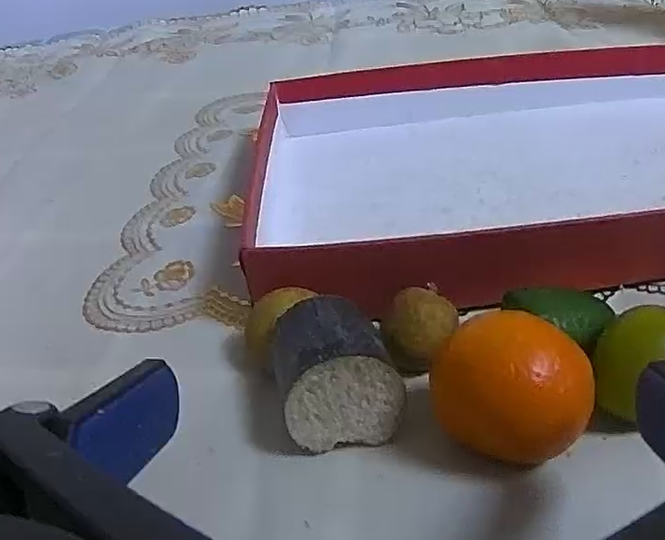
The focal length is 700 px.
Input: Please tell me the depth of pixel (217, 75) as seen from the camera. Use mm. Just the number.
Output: 550
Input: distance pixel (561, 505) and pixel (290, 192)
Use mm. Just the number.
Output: 216
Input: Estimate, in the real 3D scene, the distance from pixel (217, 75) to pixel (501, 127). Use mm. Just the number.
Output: 265
